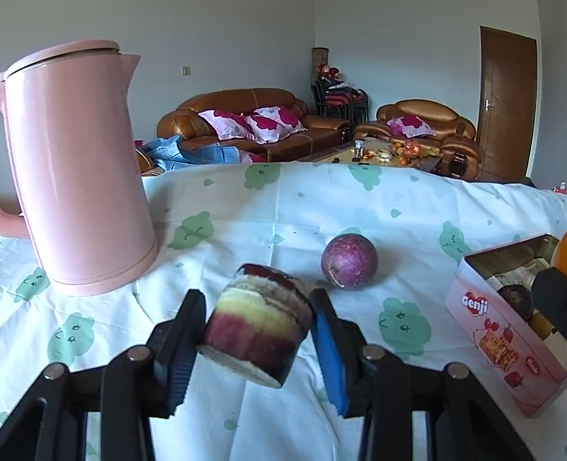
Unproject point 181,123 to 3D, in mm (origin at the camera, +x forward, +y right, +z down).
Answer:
(2295, -868, -924)

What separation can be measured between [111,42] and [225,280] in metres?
0.245

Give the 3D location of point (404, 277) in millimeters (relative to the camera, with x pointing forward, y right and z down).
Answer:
(273, 121, 47)

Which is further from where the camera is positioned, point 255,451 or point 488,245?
point 488,245

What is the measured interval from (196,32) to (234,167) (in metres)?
2.897

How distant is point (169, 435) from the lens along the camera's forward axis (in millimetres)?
130

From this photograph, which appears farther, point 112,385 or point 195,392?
point 195,392

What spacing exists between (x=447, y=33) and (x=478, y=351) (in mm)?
4504

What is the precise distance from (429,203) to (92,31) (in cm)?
262.1

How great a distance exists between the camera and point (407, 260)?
29.8 centimetres

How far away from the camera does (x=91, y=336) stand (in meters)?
0.186

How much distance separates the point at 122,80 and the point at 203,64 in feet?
9.638

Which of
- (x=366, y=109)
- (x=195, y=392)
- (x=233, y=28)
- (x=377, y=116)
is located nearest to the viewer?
(x=195, y=392)

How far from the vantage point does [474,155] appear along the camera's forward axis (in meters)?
2.683

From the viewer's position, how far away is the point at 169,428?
134 mm

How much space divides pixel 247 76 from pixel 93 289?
11.355 feet

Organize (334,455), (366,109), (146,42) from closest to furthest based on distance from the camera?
(334,455) → (146,42) → (366,109)

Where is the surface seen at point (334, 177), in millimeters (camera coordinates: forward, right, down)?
(363, 65, -66)

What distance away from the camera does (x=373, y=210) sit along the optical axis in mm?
348

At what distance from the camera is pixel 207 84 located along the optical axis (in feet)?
8.971

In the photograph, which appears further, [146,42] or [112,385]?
[146,42]

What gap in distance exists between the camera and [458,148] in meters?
2.753

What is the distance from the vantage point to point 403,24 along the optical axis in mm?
3215
